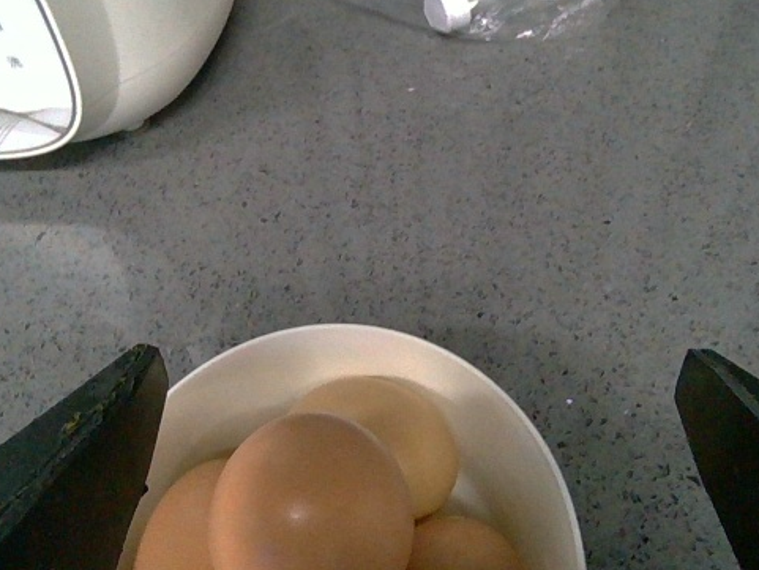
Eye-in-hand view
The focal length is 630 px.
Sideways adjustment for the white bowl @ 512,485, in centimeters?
right 3.0 centimeters
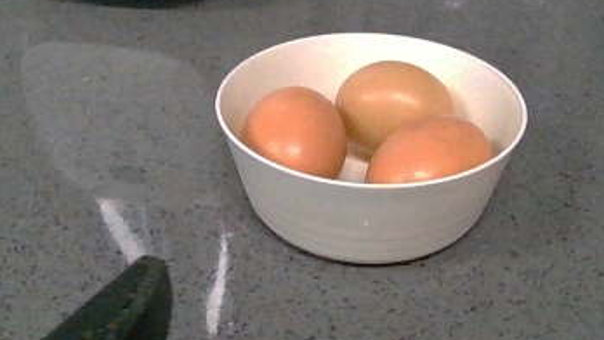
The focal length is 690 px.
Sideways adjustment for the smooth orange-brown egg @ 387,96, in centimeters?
right 1.4 centimeters
